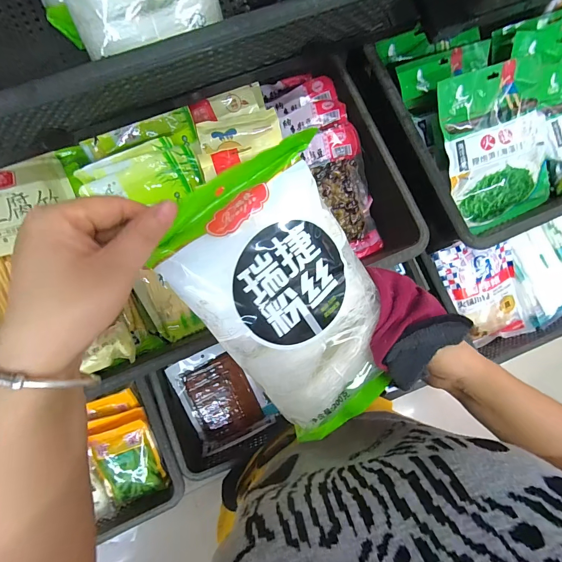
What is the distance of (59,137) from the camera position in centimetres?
36.1

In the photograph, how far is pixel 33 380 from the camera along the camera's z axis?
0.559ft

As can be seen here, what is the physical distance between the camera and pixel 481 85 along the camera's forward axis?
0.491 metres

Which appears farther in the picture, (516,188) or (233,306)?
(516,188)

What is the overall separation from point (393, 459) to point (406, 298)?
0.133m

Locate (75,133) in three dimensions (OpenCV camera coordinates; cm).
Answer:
(-22.8, -16.4, 36.6)

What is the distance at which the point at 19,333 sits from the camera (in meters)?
0.164

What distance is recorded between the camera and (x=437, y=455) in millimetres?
238

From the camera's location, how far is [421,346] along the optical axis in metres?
0.266

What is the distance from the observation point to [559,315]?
736 millimetres

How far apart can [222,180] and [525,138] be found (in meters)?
0.510

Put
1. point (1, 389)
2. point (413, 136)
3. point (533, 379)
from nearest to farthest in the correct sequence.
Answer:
point (1, 389), point (413, 136), point (533, 379)

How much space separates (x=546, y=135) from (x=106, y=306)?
2.357 feet

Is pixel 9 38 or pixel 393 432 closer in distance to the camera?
pixel 393 432

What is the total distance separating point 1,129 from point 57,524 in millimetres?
338

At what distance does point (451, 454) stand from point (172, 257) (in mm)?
238

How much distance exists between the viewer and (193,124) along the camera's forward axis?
47.2 centimetres

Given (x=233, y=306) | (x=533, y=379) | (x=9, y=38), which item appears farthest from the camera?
(x=533, y=379)

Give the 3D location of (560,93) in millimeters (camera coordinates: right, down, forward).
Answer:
(473, -317, 558)

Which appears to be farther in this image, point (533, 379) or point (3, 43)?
point (533, 379)

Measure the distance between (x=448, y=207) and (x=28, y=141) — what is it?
539 millimetres

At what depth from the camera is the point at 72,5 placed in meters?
0.301

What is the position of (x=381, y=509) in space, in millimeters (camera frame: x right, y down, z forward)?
(64, 145, 210)
